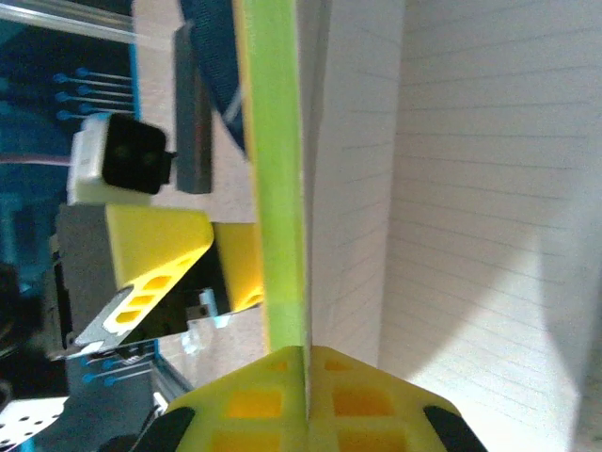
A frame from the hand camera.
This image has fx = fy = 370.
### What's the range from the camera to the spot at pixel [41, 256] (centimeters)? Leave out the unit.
71.3

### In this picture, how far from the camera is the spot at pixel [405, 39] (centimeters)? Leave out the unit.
17.8

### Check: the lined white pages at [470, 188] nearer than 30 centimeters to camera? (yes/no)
yes

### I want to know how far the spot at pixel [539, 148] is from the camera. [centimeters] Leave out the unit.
14.9

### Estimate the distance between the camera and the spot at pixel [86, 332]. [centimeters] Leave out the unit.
14.2

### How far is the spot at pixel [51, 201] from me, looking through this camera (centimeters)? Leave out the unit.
72.3

